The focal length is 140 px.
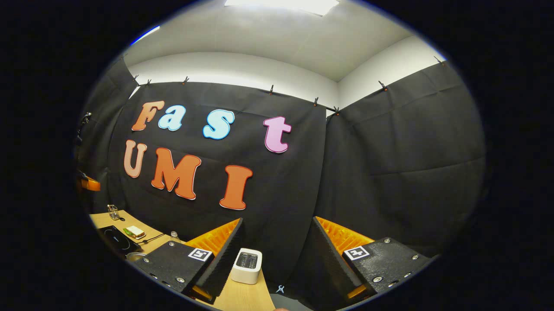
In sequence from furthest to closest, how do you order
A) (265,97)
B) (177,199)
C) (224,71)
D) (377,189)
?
1. (224,71)
2. (265,97)
3. (177,199)
4. (377,189)

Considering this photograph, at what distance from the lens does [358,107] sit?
0.718 metres

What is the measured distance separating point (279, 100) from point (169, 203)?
1.063 metres

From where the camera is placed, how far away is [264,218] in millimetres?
704

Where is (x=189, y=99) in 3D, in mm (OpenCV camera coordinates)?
(-646, -492, 771)

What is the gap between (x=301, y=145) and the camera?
0.822 meters

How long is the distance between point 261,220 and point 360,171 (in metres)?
0.602

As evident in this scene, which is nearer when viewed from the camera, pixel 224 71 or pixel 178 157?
pixel 178 157

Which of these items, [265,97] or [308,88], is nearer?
[265,97]

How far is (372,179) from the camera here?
0.504 m

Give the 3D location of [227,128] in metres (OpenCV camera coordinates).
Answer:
(-0.297, -0.198, 0.755)

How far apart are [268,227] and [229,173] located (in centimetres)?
41.2

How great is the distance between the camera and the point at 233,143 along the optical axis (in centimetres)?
74.4

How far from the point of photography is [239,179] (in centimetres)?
71.4

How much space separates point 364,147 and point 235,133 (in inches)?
27.98

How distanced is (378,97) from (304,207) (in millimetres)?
859

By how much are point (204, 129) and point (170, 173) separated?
1.256 feet

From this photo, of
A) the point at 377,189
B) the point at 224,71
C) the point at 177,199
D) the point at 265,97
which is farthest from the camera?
the point at 224,71

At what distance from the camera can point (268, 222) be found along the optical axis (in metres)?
0.703

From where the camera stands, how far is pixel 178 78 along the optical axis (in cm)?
137.7

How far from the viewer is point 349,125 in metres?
0.772

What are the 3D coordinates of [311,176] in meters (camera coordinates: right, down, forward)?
(0.199, 0.119, 0.791)
